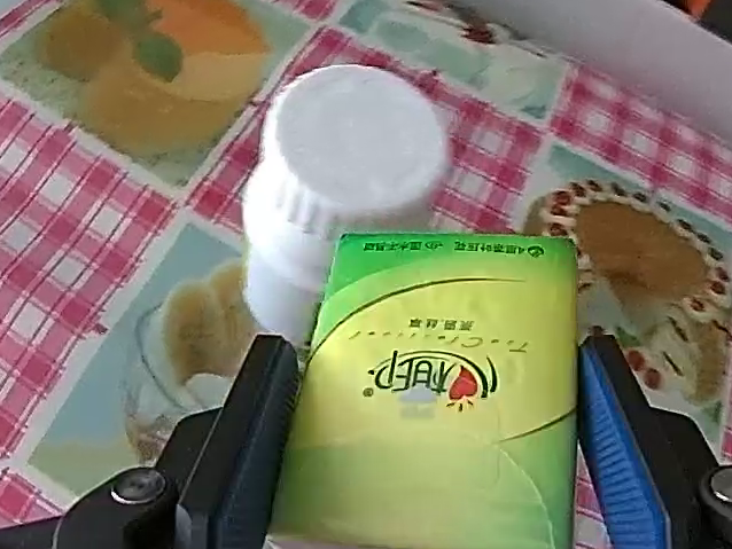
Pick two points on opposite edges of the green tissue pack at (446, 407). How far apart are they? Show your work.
Actual size: about 4.2 cm
Opposite edges: (300, 395), (576, 418)
Size in pixels = sqrt((576 - 300)^2 + (418 - 395)^2) = 277 px
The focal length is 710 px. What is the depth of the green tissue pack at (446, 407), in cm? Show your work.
Depth = focal length * actual size / size in pixels = 710 * 4.2 / 277 = 10.8 cm
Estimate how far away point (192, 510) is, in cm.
6.9
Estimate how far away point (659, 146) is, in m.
0.356
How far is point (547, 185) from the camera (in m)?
0.324
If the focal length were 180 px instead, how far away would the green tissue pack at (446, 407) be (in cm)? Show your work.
Depth = focal length * actual size / size in pixels = 180 * 4.2 / 277 = 2.7 cm
